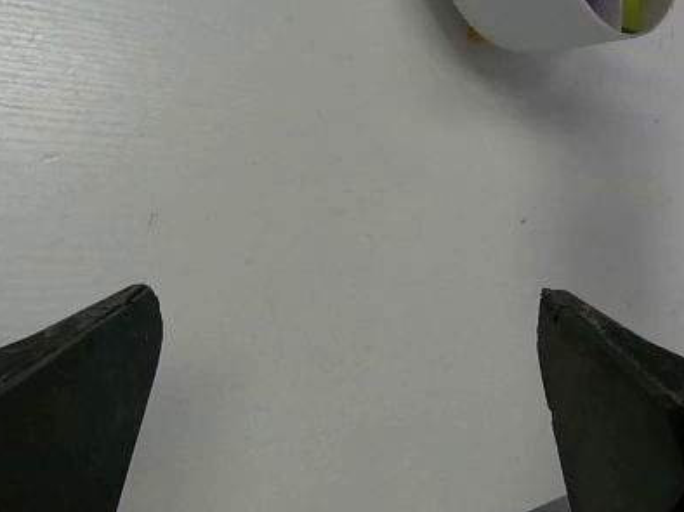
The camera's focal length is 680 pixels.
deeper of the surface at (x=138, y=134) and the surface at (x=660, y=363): The surface at (x=138, y=134)
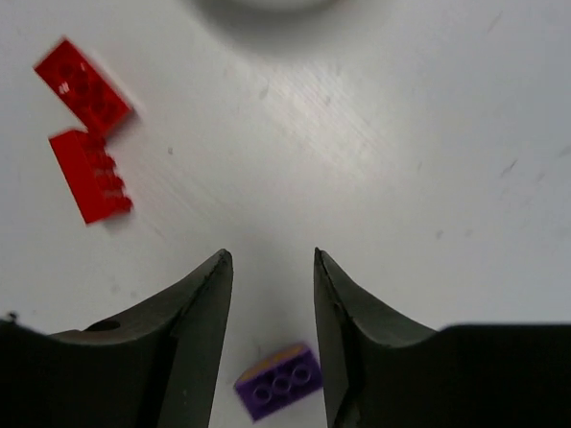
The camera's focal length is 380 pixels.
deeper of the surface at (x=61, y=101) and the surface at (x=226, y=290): The surface at (x=61, y=101)
